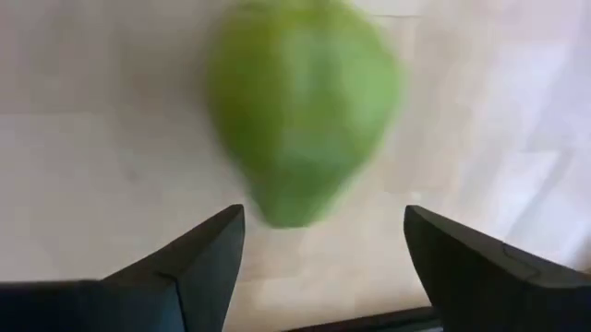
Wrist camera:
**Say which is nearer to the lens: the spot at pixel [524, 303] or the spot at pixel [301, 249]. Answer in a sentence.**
Checking the spot at pixel [524, 303] against the spot at pixel [301, 249], the one with less depth is the spot at pixel [524, 303].

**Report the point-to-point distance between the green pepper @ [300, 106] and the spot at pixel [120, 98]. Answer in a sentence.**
The green pepper @ [300, 106] and the spot at pixel [120, 98] are 8.2 cm apart.

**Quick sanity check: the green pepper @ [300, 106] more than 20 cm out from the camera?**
No

